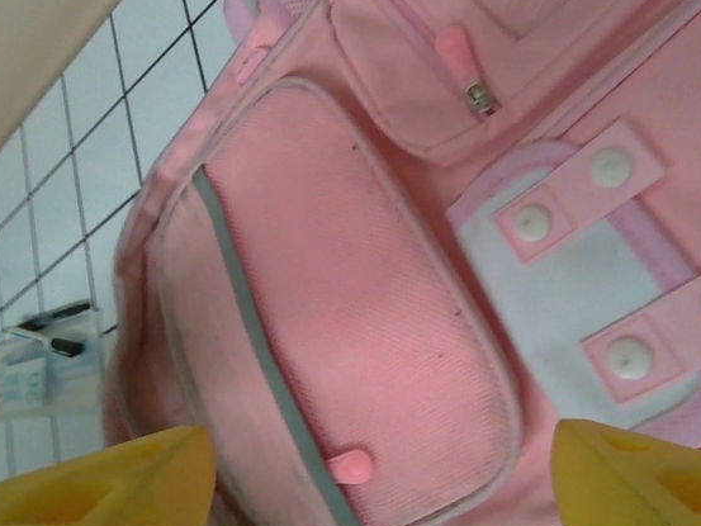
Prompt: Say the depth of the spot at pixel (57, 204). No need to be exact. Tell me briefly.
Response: The range from the camera to the spot at pixel (57, 204) is 21 inches.

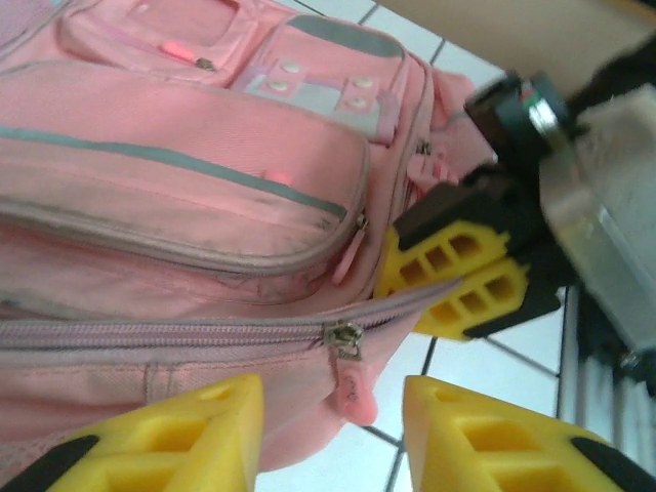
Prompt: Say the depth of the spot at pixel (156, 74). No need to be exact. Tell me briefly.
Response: The range from the camera to the spot at pixel (156, 74) is 11 inches.

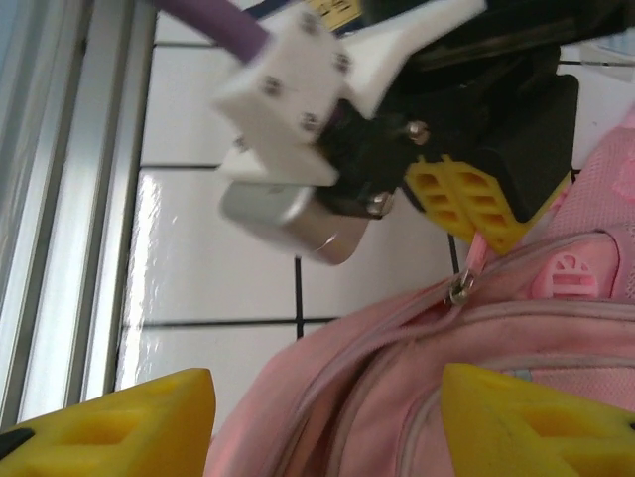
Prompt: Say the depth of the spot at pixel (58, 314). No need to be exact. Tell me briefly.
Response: The range from the camera to the spot at pixel (58, 314) is 8 inches.

